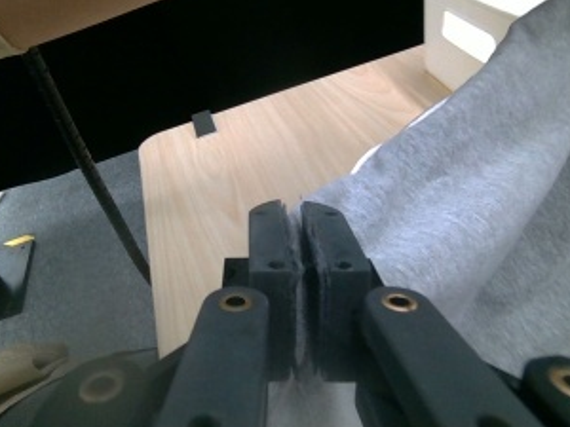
[request] Find the depth of the spot at x=116, y=173.
[reply] The depth is 1620 millimetres.
[request] Which object lies further away from the lens, the spot at x=42, y=262 or the spot at x=230, y=308?
[reply] Farther: the spot at x=42, y=262
[request] Is the spot at x=320, y=116 nearer than 160 millimetres to the camera or not?
[reply] no
[request] I'd like the distance from the camera to the spot at x=460, y=16.
[reply] Looks like 329 millimetres.
[request] From the spot at x=37, y=323, how far is the spot at x=392, y=131?
[reply] ~1188 millimetres
[request] Camera distance of the spot at x=37, y=323?
[reply] Somewhere near 1141 millimetres.
